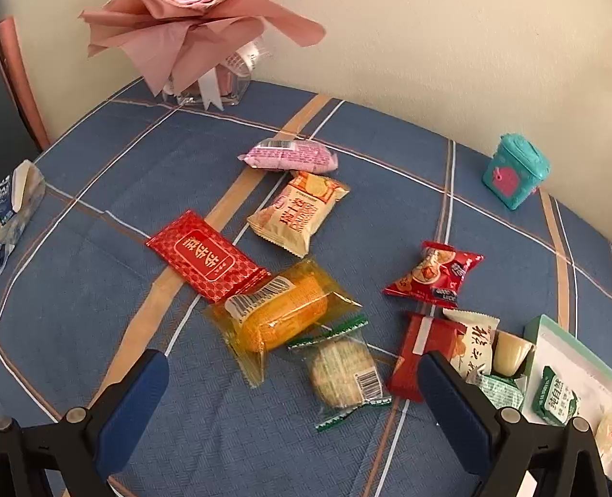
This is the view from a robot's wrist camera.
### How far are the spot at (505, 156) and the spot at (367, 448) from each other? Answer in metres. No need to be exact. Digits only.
0.39

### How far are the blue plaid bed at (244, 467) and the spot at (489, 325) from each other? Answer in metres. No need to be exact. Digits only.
0.25

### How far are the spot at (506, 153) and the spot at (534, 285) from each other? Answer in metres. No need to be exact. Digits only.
0.18

